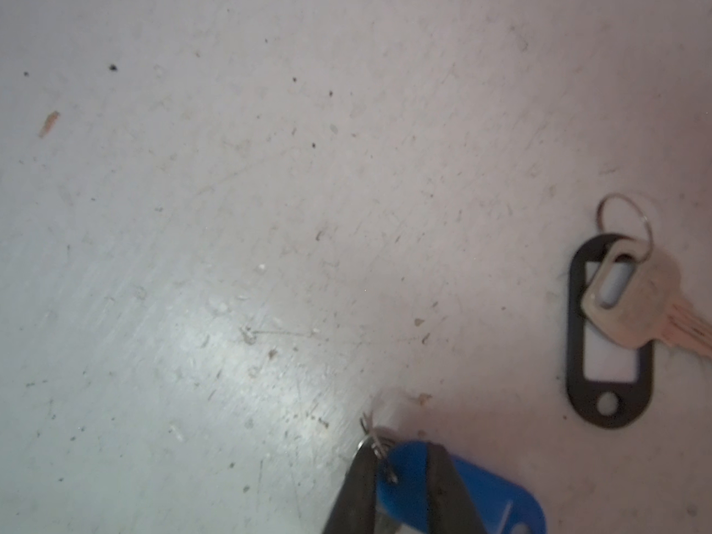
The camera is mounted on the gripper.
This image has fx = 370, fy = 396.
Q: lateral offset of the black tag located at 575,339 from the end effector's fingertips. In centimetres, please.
right 5.1

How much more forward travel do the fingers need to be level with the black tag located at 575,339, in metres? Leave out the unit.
0.019

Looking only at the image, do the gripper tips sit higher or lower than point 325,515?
higher

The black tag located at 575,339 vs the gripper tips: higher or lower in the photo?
higher

